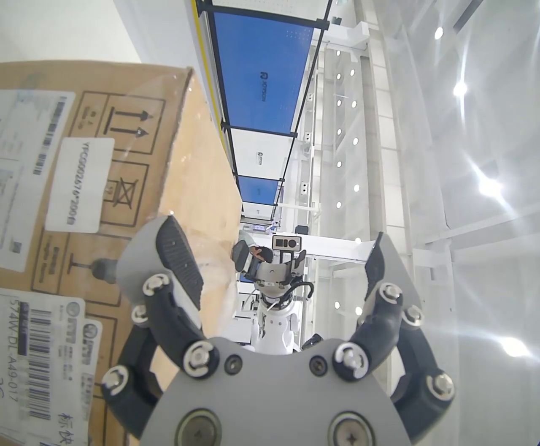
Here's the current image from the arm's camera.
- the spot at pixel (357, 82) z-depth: 610cm
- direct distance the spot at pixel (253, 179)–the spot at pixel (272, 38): 262cm
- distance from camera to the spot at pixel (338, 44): 571cm
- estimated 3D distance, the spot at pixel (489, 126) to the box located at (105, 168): 514cm
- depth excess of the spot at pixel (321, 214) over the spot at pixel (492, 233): 345cm
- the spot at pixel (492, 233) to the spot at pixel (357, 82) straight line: 554cm
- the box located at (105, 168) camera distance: 10cm
